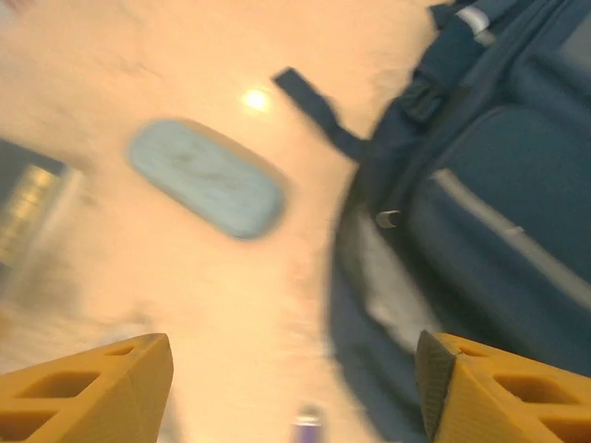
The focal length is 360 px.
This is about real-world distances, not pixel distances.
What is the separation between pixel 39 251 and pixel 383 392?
329 millimetres

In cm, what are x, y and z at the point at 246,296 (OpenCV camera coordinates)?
(-4.0, 6.5, 30.8)

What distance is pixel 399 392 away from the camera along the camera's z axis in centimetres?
22.1

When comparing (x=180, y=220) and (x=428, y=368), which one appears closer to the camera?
(x=428, y=368)

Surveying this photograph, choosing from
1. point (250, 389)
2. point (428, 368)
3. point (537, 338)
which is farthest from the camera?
point (250, 389)

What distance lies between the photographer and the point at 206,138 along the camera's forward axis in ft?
1.080

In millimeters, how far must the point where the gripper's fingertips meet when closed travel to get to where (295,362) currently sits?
208

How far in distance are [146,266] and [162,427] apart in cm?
13.2

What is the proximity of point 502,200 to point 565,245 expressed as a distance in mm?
47

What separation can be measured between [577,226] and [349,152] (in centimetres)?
18.3

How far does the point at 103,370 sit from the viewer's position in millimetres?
71

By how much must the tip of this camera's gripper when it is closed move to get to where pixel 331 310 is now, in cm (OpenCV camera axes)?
(2.7, 3.1, 16.6)

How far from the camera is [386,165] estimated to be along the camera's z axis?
0.272 meters

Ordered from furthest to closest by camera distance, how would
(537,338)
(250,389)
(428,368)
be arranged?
1. (250,389)
2. (537,338)
3. (428,368)

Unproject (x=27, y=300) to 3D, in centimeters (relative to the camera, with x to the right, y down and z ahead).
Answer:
(-24.1, 7.4, 32.7)

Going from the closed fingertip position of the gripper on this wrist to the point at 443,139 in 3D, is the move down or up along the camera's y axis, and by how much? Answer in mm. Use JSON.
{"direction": "up", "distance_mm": 91}

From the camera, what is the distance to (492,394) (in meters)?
0.063

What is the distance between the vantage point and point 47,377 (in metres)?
0.070

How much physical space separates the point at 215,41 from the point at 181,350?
12.93 inches

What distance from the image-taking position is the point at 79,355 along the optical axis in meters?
0.077

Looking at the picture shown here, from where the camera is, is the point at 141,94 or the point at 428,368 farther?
the point at 141,94

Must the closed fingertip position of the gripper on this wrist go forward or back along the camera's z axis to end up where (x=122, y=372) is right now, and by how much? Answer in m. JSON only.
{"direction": "back", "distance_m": 0.024}

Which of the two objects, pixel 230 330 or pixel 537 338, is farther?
pixel 230 330

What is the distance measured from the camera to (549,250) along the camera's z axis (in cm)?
23.1

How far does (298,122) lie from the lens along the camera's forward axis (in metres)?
0.361

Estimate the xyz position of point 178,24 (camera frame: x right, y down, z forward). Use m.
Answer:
(-0.135, -0.230, 0.425)
